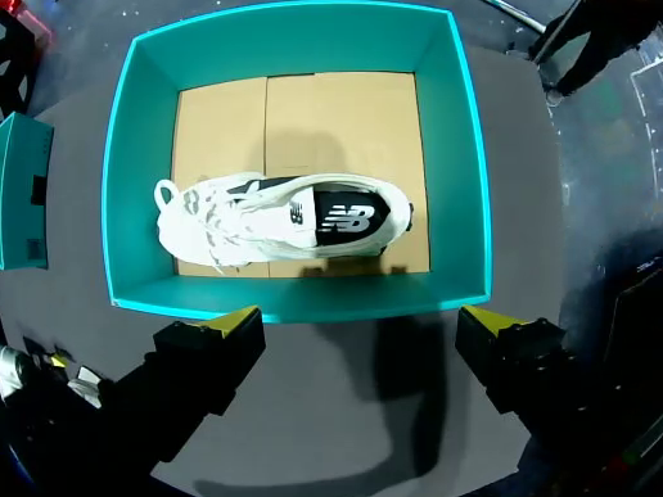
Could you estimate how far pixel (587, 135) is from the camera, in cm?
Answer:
109.2 cm, roughly.
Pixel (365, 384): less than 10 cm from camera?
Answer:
No.
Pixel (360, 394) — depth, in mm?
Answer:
364 mm.
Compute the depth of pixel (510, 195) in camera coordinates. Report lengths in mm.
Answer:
348 mm, roughly.
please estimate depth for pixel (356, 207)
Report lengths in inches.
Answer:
Its depth is about 11.4 in.
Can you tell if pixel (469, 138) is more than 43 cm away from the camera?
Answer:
No.
